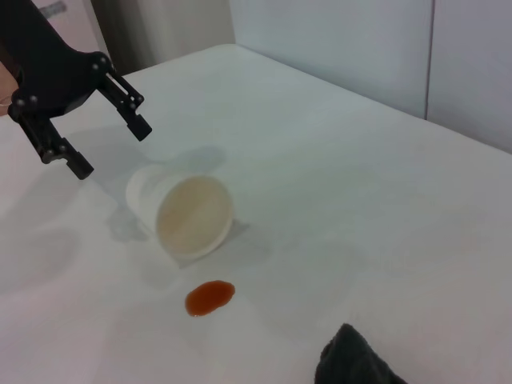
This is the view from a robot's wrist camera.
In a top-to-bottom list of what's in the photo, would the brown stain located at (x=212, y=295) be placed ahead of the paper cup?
No.
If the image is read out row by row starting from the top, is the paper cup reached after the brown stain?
No.
